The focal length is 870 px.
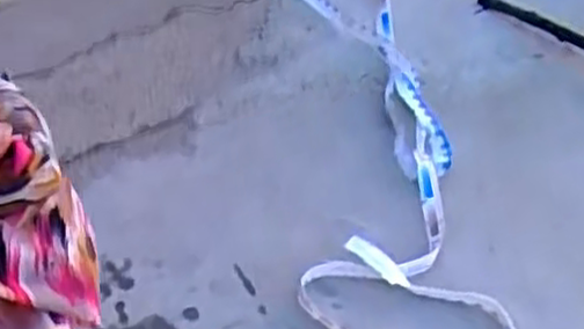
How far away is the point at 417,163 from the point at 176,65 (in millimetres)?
279

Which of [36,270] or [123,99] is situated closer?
[36,270]

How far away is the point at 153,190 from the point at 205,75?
0.160 meters

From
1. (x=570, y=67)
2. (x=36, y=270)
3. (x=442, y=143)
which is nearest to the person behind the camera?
(x=36, y=270)

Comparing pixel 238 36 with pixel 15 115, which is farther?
pixel 238 36

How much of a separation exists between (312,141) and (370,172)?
6.7 cm

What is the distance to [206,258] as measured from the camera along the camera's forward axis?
2.546 feet

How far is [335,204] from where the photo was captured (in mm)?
813

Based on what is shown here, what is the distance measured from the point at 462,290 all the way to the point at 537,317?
66 millimetres

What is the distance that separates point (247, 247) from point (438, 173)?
0.205 metres

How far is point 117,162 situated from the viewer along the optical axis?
0.861m

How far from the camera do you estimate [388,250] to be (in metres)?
0.799

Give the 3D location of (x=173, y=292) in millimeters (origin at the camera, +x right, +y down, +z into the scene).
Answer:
(-103, 110, 751)

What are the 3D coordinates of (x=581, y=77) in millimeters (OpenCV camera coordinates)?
(311, -95, 963)

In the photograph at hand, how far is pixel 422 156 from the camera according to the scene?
857mm

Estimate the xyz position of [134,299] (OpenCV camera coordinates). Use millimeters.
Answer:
(-135, 116, 745)

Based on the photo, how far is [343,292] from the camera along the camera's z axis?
76.3 cm

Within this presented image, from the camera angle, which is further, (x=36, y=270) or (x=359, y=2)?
(x=359, y=2)

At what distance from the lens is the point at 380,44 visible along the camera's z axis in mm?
968

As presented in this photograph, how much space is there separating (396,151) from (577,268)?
7.61 inches

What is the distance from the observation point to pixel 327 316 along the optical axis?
0.737m

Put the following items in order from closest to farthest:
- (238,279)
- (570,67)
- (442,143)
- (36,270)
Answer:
(36,270), (238,279), (442,143), (570,67)

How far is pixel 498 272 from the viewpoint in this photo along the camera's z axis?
792 millimetres
